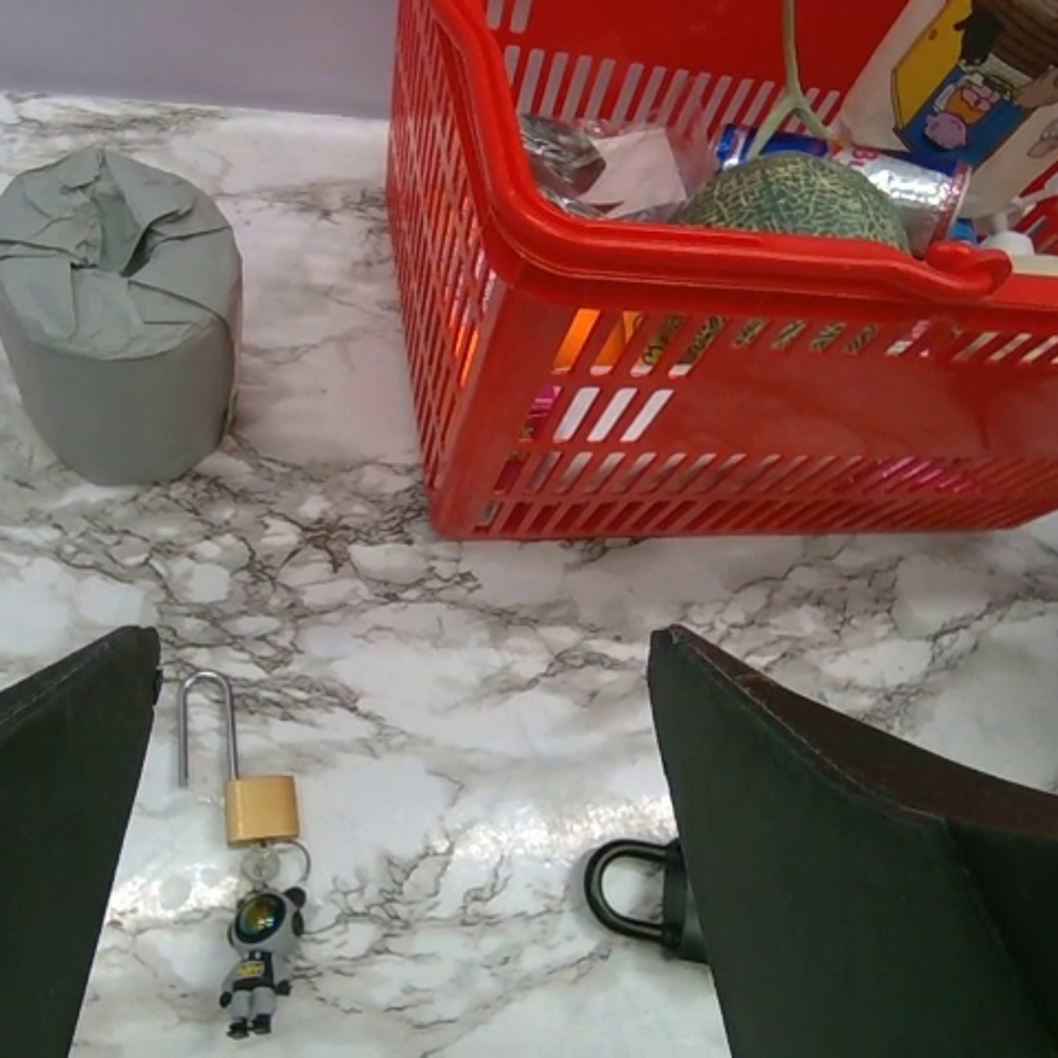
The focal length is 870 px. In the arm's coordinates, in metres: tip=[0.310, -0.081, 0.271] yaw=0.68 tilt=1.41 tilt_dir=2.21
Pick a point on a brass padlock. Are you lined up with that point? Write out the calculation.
Brass padlock: pixel (263, 814)
Going straight down, the gripper lands at: (288, 879)
Error right in the picture ~ -0.013 m
Error up in the picture ~ 0.023 m
Picture right, in the arm's axes = (cos(yaw), sin(yaw)) = (cos(0.68), sin(0.68)) = (0.778, 0.629)
Picture up, in the arm's axes = (-sin(yaw), cos(yaw)) = (-0.629, 0.778)
Move = error right * picture right + error up * picture up = -0.013 * (0.778, 0.629) + 0.023 * (-0.629, 0.778) = (-0.025, 0.010) m
New position = tip + move = (0.310, -0.081) + (-0.025, 0.010) = (0.285, -0.071) m
Length of the move = sqrt((-0.025)**2 + 0.010**2) = 0.027 m
Lined up (within 0.02 m)? 0.027 >= 0.02, so no
